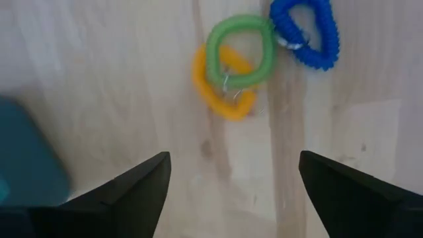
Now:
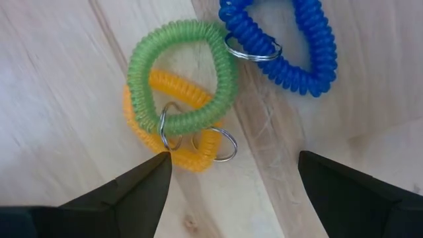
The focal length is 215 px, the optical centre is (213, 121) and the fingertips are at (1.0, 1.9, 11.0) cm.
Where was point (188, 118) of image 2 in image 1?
[241, 78]
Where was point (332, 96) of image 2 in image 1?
[330, 72]
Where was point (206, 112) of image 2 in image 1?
[252, 76]
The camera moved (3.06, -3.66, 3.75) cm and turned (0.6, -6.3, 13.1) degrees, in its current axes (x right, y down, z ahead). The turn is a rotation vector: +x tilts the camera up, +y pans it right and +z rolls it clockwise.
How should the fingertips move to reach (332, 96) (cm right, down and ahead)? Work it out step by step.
In image 1: (330, 72)
Lens distortion: small
With the camera's turn undone = (330, 72) rotated by (-0.6, 6.3, -13.1) degrees = (347, 42)
Parallax in y = 42 - 96 = -54 px
Pixels from centre = 42 - 121 = -79 px
Depth = (focal length · move down - pixels from centre · move ahead) / parallax = (215 · (-3.66) - (-79) · 3.75) / (-54) = (-786.9 - (-296.25)) / (-54) = -490.65 / (-54) = 9.1 cm
Right of the camera = (x - centre x) · depth / focal length = (332 - 213) · 9.1 / 215 = 5.0 cm
Down from the camera = (y - centre y) · depth / focal length = (96 - 121) · 9.1 / 215 = -1.1 cm
Offset = (right, down, depth) - fingertips = (5.0, -1.1, 9.1) - (1.0, 1.9, 11.0) = (4.0, -3.0, -1.9) cm
Would the fingertips close on that exact spot? no
